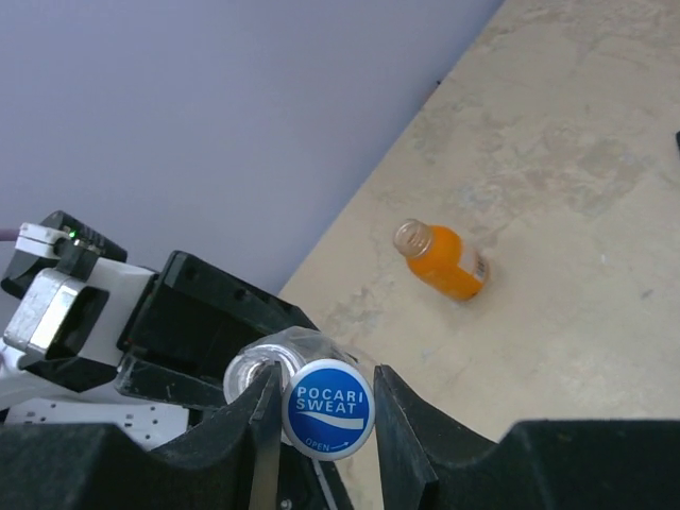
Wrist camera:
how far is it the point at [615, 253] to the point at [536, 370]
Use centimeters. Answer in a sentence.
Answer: The actual distance between the point at [615, 253] and the point at [536, 370] is close to 13.3 cm.
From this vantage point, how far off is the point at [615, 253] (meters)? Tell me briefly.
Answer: The point at [615, 253] is at a depth of 0.434 m.
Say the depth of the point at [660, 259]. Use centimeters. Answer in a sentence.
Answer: The camera sees the point at [660, 259] at a depth of 40.3 cm.
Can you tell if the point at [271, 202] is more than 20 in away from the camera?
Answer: yes
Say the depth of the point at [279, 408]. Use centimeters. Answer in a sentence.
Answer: The estimated depth of the point at [279, 408] from the camera is 9.6 cm.
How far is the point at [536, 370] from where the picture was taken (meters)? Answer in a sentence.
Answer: Seen from the camera, the point at [536, 370] lies at a depth of 0.440 m.
